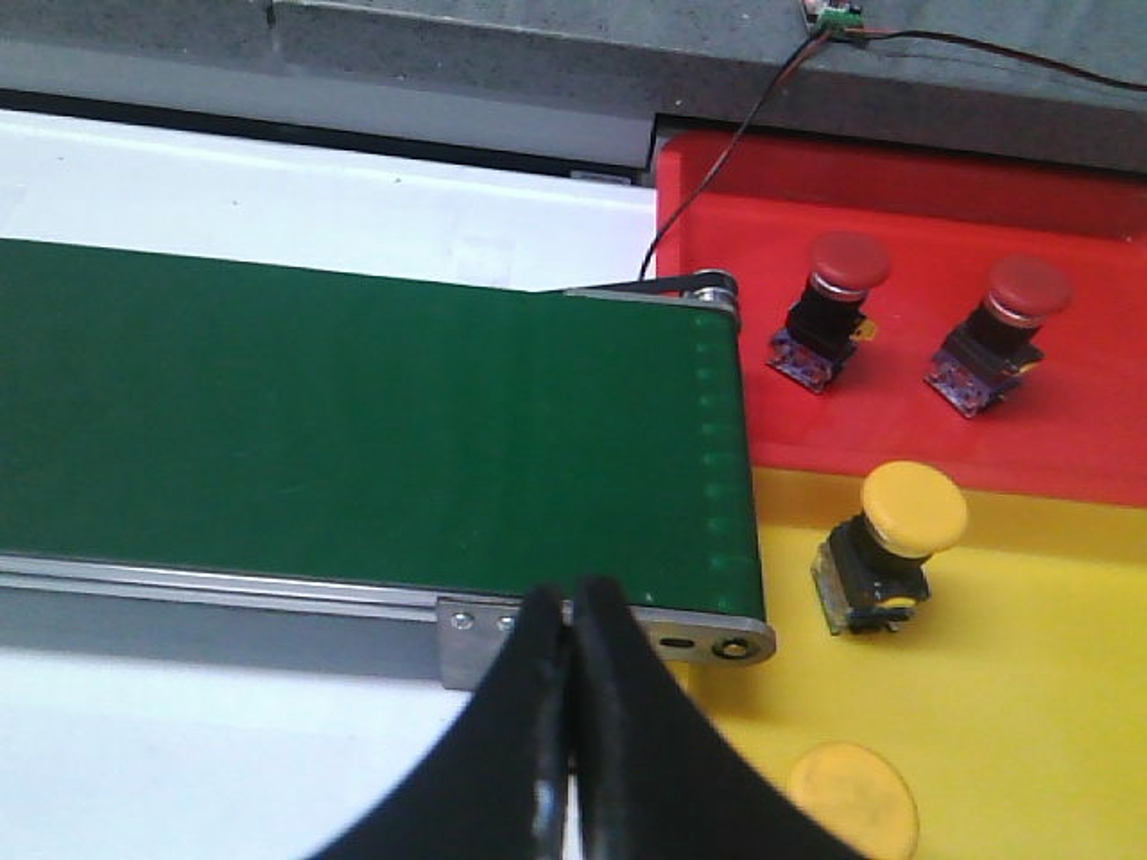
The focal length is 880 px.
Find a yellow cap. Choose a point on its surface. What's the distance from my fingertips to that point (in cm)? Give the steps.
Where the fingertips would meet: pixel (590, 651), depth ≈ 11.7 cm
Yellow cap: pixel (914, 506), depth ≈ 31.6 cm
Forward = object depth - fingertip depth = 31.6 - 11.7 = 19.9 cm
Right of the fingertips ≈ 12.1 cm
Down from the fingertips ≈ 0.3 cm
Total distance = √(forward² + right² + down²) = √(19.9² + 12.1² + 0.3²) = 23.3 cm
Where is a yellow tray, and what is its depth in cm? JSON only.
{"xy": [1006, 699], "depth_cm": 35.2}
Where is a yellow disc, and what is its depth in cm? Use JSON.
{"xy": [843, 783], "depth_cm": 25.4}
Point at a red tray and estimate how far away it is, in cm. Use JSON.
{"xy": [1065, 438], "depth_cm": 44.5}
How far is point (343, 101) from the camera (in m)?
0.538
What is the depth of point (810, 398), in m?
0.449
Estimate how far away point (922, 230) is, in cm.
54.7
